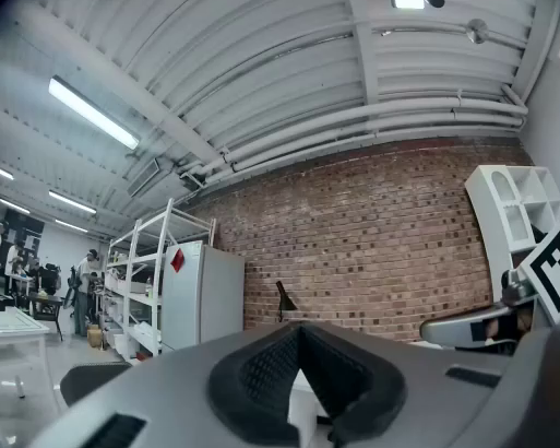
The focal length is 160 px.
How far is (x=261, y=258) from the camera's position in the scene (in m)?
1.567

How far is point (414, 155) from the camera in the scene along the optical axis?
122.4 cm

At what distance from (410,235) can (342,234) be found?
549mm

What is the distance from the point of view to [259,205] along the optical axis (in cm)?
181.4

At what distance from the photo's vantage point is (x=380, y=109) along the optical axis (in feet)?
3.513

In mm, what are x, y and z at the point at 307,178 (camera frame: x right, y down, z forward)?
(272, -466, 1656)

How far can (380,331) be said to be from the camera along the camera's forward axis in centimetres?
89.9

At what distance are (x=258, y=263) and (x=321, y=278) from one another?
2.075 ft

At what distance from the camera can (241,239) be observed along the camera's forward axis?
1.762 metres

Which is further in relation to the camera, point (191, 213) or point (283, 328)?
point (191, 213)

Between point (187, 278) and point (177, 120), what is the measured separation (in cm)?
163.2

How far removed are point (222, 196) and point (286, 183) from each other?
3.106ft

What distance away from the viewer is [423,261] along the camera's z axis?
930 millimetres

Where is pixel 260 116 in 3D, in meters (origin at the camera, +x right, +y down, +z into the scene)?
(-0.226, -1.158, 1.649)

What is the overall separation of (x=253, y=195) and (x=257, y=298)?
1133 mm

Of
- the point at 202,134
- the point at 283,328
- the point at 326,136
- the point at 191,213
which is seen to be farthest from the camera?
the point at 191,213

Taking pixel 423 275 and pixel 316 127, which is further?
pixel 316 127

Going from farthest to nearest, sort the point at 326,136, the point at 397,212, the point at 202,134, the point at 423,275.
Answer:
the point at 202,134, the point at 326,136, the point at 397,212, the point at 423,275

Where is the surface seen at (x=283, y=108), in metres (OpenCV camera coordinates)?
(0.013, -1.197, 1.563)

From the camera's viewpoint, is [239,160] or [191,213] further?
[191,213]

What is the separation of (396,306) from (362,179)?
109.9cm

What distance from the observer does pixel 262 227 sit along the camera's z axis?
66.46 inches

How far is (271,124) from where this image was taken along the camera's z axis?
5.700ft
